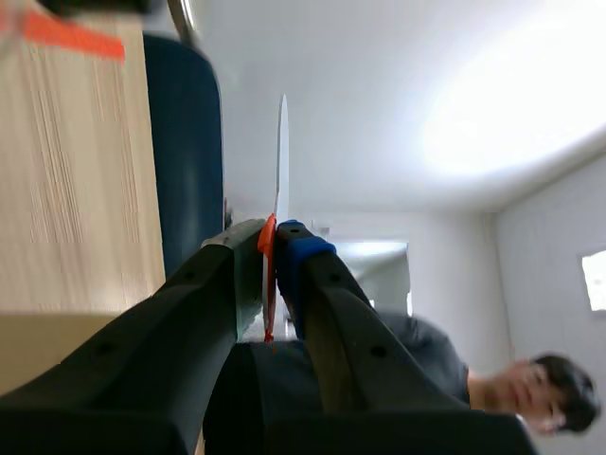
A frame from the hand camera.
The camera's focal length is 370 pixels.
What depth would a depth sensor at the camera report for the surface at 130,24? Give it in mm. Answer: In camera coordinates, the surface at 130,24 has a depth of 398 mm.
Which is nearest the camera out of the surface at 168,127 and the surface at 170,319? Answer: Comparing the surface at 168,127 and the surface at 170,319, the smaller distance from the camera belongs to the surface at 170,319.
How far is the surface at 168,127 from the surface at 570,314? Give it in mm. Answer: A straight line from the surface at 168,127 to the surface at 570,314 would be 2305 mm long.
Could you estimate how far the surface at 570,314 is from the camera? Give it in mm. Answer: The z-distance from the camera to the surface at 570,314 is 2011 mm.
